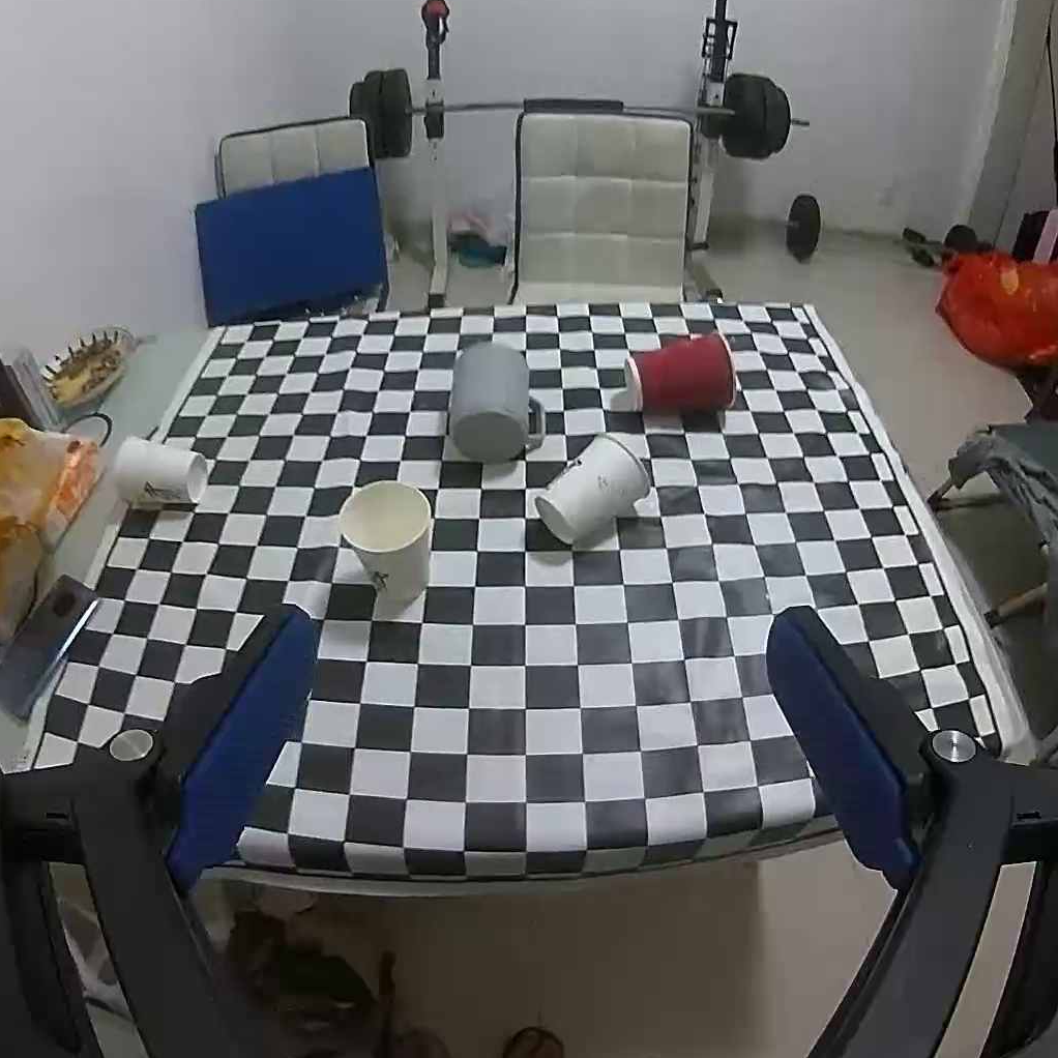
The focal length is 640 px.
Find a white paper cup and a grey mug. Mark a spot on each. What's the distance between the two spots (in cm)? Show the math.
White paper cup: pixel (390, 539), depth ≈ 53.6 cm
Grey mug: pixel (491, 402), depth ≈ 66.1 cm
Offset across the image ≈ 14.8 cm
Depth offset = 66.1 − 53.6 = 12.5 cm
Total distance = √(offset across the image² + depth offset²) = √(14.8² + 12.5²) = 19.4 cm
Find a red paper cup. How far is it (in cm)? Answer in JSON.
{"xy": [682, 374], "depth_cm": 72.0}
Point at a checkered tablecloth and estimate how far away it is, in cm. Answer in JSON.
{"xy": [597, 669], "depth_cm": 52.4}
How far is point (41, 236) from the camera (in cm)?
79.1
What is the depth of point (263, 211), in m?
1.423
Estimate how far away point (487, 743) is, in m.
0.473
